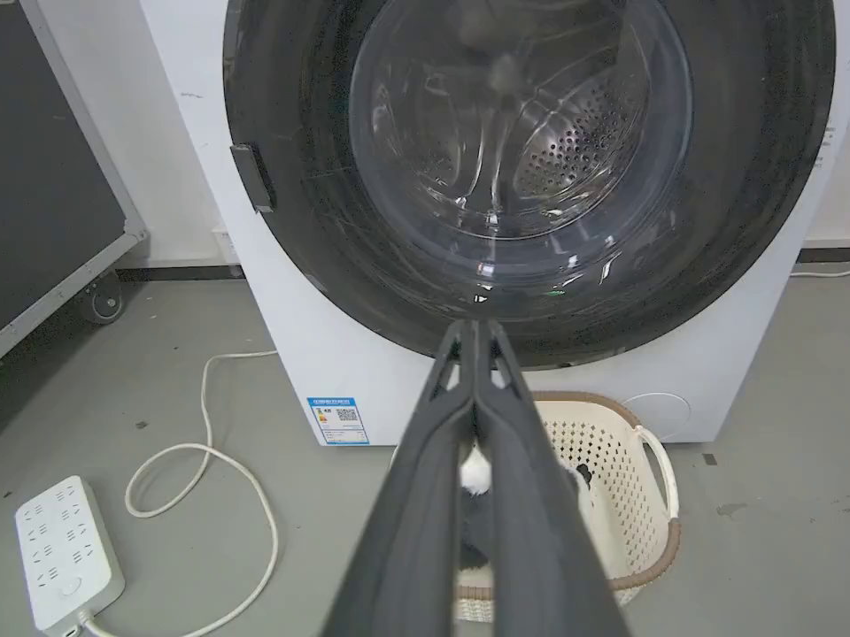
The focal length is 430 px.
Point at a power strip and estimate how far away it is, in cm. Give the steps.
Pixel: (75, 580)
Edges: (24, 574), (109, 543)
Size in the image = √((109 − 24)² + (574 − 543)²) = 90 px
Physical size ≈ 11.3 cm
Depth = focal length × physical size / size in the image = 430 × 11.3 / 90 = 54.0 cm
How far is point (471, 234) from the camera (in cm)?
48.0
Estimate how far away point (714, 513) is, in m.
0.59
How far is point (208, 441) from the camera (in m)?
0.73
